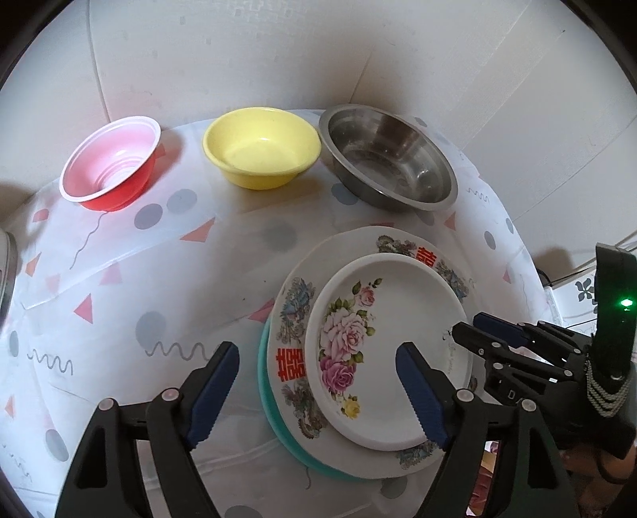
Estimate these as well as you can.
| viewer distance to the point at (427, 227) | 26.1 centimetres |
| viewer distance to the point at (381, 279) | 20.1 centimetres |
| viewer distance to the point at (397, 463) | 13.2 centimetres |
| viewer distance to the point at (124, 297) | 15.3 centimetres |
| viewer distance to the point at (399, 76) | 32.7 centimetres |
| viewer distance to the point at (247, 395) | 15.5 centimetres |
